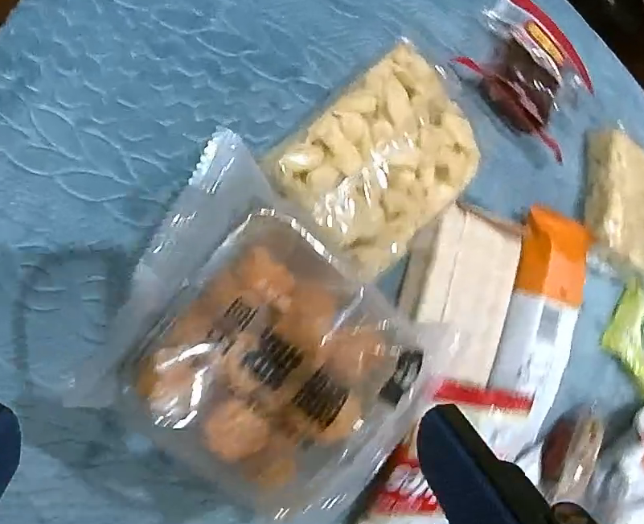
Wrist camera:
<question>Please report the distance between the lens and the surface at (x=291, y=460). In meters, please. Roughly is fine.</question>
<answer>roughly 0.18 meters</answer>
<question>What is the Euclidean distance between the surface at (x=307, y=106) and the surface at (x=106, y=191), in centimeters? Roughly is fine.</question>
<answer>roughly 9 centimeters</answer>
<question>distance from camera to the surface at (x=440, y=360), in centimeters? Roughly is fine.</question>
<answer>roughly 20 centimeters</answer>
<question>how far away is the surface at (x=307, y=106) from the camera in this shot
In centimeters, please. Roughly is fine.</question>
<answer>roughly 21 centimeters</answer>
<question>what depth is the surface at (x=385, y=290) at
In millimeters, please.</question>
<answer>roughly 224 millimeters</answer>
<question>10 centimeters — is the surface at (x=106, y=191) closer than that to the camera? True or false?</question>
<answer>false</answer>
